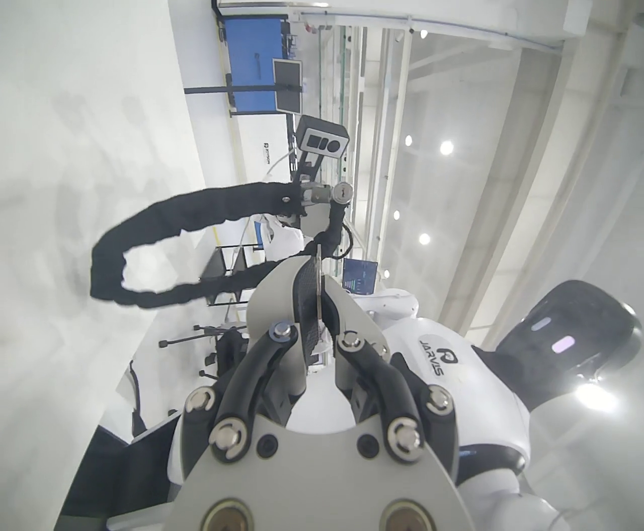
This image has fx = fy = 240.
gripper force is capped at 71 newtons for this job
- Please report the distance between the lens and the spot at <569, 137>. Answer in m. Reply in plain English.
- The camera depth at the spot at <569, 137> is 2.87 m.
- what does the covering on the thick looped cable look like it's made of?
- black fabric
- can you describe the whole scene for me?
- a two-fingered gripper reaches into a bright indoor space that appears turned on its side, with a thick black sleeved cable looping out past its fingertips. a white humanoid robot with a glossy dark head is on the right, and there's a blue panel-like thing and some equipment in the background. bright lights shine from the ceiling on the right.
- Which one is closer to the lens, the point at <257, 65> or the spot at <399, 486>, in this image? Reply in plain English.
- Comparing how far the point at <257, 65> and the spot at <399, 486> are from the camera, the nearer is the spot at <399, 486>.
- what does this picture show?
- it's a sideways view from a robot gripper in a bright room, with a looped black cable ahead and a white humanoid robot beside it.
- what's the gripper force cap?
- 71 newtons
